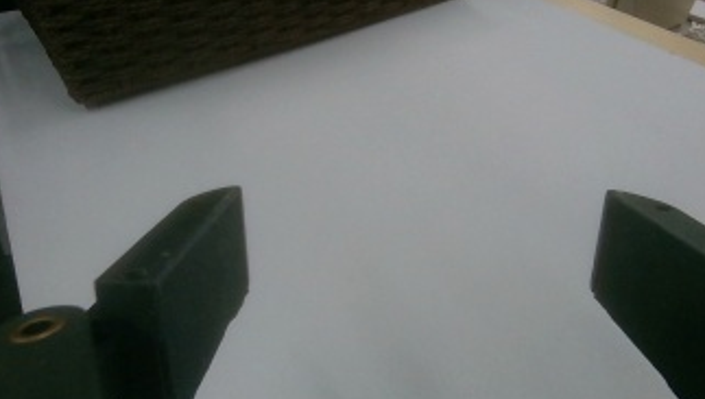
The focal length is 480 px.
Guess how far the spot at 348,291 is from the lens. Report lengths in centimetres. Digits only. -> 23.0
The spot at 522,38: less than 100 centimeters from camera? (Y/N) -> Y
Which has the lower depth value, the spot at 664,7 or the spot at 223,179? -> spot at 223,179
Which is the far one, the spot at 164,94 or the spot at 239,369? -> spot at 164,94
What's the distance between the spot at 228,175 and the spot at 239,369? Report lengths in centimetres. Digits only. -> 12.5
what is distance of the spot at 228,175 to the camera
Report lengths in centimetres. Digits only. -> 29.1
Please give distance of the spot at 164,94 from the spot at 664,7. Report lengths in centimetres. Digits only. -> 213.3
